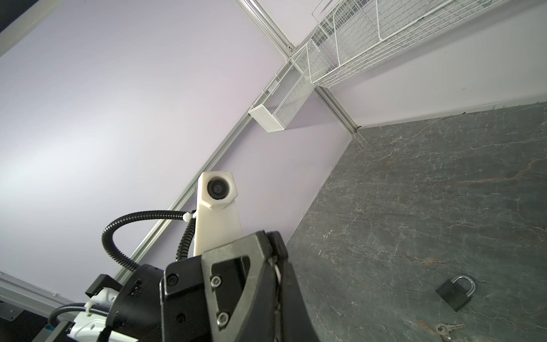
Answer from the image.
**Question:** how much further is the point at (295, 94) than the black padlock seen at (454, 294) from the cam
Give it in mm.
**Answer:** 290 mm

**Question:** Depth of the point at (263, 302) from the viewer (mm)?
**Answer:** 68 mm

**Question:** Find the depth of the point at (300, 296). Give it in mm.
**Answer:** 71 mm

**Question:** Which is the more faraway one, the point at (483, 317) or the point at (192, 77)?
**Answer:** the point at (192, 77)

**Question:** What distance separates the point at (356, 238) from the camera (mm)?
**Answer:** 503 mm

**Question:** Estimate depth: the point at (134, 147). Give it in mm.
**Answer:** 580 mm

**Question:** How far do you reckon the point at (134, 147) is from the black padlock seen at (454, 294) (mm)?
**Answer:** 798 mm

